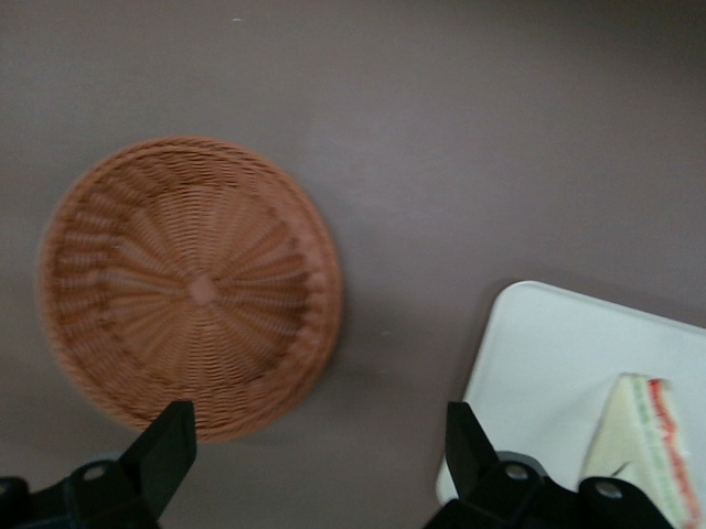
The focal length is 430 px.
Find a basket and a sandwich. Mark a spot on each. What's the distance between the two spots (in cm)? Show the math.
Basket: pixel (186, 288), depth ≈ 44.8 cm
Sandwich: pixel (640, 440), depth ≈ 42.0 cm
Offset in the image plane ≈ 48.2 cm
Depth offset = 44.8 − 42.0 = 2.8 cm
Straight-line distance = √(offset in the image plane² + depth offset²) = √(48.2² + 2.8²) = 48.3 cm
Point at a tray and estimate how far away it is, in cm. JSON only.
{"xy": [541, 364], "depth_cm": 45.2}
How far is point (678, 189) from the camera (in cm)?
43.5
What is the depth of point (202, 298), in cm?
44.8
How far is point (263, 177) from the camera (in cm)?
40.0
